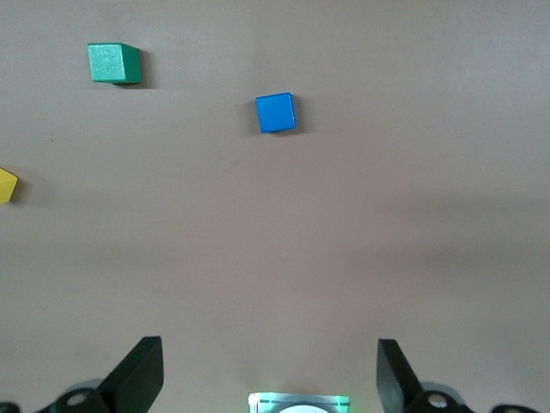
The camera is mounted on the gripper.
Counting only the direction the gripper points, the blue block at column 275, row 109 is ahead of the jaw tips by 35.9 centimeters.
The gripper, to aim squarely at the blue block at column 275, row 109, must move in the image up.
